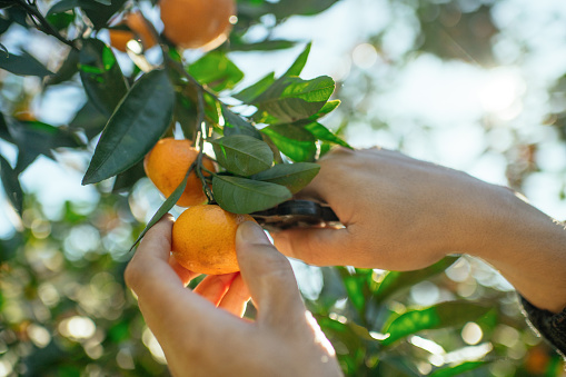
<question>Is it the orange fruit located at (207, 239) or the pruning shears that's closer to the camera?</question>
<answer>the orange fruit</answer>
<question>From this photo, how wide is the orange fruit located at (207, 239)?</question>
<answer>That'd be about 5.1 centimetres.</answer>
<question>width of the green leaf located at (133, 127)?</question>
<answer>I'd say 3.7 centimetres.</answer>
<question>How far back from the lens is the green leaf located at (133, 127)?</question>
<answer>Depth: 44.0 centimetres.</answer>
